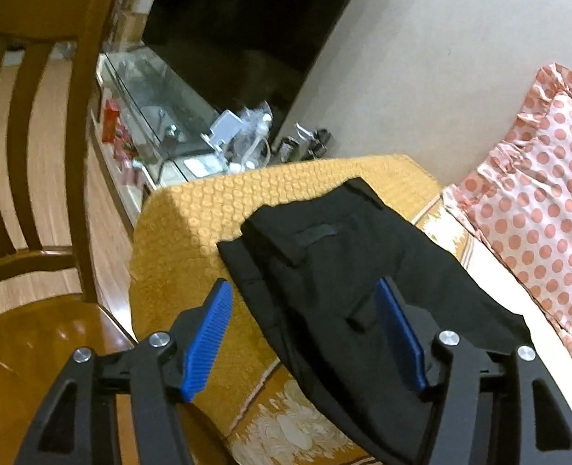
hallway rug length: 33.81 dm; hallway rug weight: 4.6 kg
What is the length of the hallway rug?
The hallway rug is 33.81 dm long.
Is point <345, 334> nearer to the camera than point <504, 357>, or the other way round?
Point <504, 357>
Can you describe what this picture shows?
Two black grippers with blue pads reach toward a dark garment lying on a yellow patterned cover, with a wooden chair on the left and a glass-topped stand holding small items behind.
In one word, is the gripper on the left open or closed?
open
Quick one: depth of the yellow patterned cover near <186, 235>? (Unit: millimetres)
218 mm
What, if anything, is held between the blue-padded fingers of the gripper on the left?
nothing
